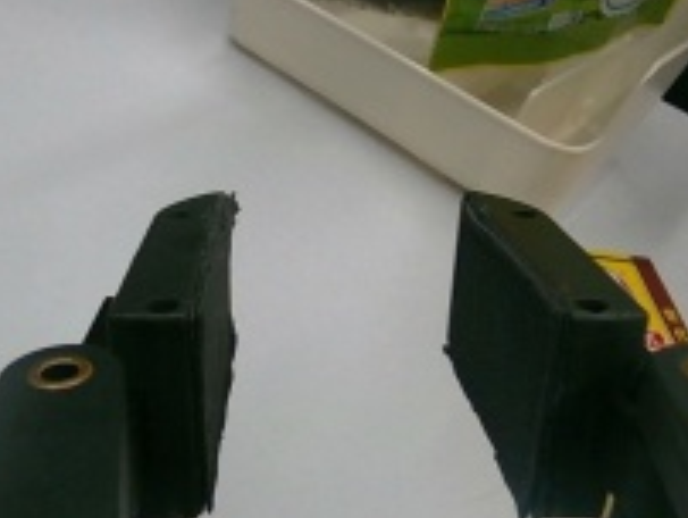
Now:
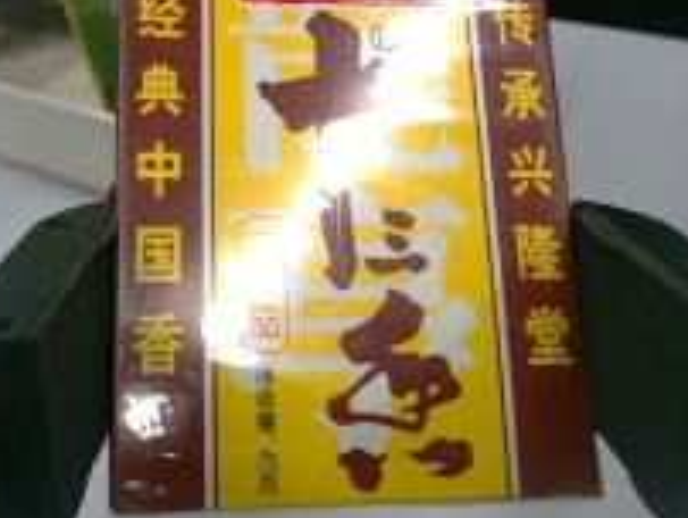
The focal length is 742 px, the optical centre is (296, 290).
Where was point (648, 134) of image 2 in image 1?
out of view
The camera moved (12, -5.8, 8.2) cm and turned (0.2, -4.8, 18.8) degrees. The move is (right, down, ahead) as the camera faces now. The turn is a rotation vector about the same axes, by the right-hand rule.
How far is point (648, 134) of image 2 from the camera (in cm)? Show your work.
In image 1: out of view, so can't triangulate
Depth by eye ~ 31.9 cm
